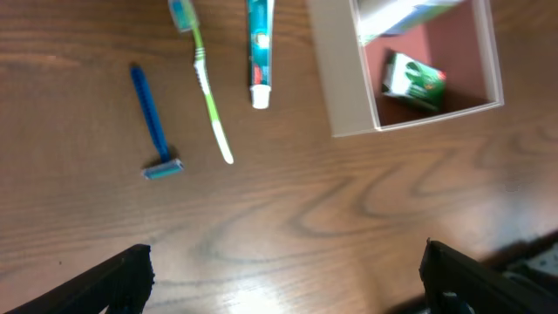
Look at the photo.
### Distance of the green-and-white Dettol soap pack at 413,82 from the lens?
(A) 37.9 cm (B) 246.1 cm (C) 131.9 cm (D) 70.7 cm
(A) 37.9 cm

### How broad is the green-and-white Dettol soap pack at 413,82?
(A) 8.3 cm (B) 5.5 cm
(B) 5.5 cm

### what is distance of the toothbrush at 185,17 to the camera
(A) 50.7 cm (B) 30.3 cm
(B) 30.3 cm

